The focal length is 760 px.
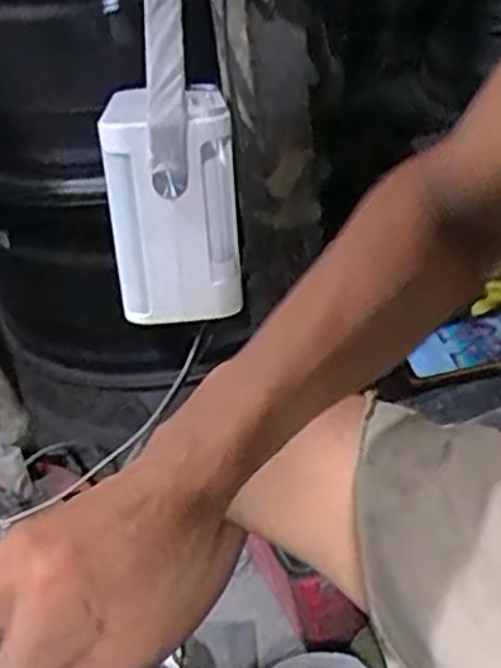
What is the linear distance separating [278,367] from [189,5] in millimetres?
368

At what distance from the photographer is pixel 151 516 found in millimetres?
339

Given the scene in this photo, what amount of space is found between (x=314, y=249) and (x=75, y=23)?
341 mm

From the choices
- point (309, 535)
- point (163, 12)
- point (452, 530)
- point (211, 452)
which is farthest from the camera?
point (163, 12)

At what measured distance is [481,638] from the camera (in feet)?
1.314

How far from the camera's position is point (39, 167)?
2.701ft

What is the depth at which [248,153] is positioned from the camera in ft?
2.055

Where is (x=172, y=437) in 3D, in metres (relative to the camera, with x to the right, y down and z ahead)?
(-0.038, 0.050, 0.369)

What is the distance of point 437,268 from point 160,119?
252mm

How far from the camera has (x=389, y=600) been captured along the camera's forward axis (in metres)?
0.449

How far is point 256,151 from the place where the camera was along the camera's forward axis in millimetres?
632

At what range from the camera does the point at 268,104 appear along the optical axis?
2.039 feet

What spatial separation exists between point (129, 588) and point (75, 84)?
28.18 inches

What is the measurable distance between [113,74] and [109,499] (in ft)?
2.317

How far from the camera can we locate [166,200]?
58.6 cm

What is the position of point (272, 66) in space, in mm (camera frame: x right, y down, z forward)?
(17, -208, 607)

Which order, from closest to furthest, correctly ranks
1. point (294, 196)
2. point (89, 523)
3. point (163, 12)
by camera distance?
point (89, 523) < point (163, 12) < point (294, 196)

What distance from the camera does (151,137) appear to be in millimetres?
558

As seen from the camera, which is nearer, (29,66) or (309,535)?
(309,535)

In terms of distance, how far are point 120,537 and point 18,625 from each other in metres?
0.054

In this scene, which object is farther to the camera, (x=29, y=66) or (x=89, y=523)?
(x=29, y=66)

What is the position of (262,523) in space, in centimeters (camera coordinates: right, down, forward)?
(0.8, 12.5, 49.7)

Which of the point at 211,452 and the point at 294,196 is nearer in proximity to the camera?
the point at 211,452
